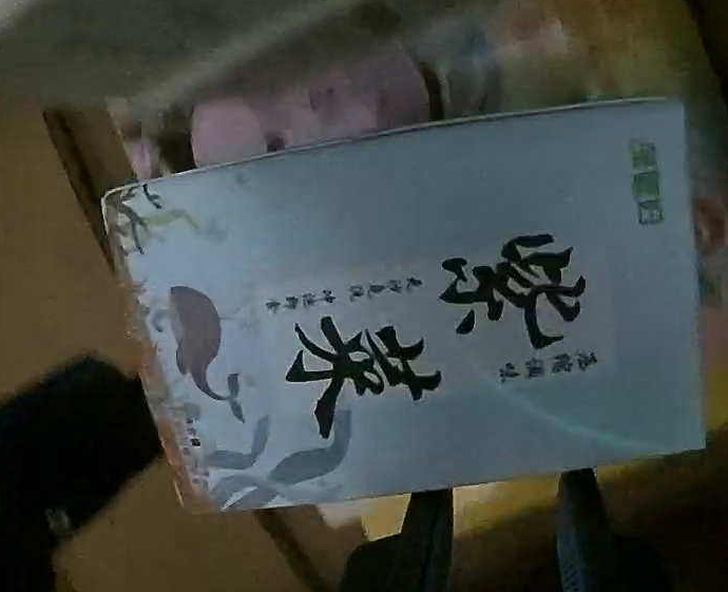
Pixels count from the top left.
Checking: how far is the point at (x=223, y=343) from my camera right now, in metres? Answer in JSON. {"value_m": 0.098}
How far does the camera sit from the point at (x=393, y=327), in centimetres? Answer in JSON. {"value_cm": 9.1}
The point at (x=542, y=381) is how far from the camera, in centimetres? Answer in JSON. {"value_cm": 9.1}
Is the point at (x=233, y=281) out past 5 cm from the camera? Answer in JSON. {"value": true}
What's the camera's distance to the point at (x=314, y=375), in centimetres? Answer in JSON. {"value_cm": 9.6}
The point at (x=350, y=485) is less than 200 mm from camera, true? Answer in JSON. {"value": true}
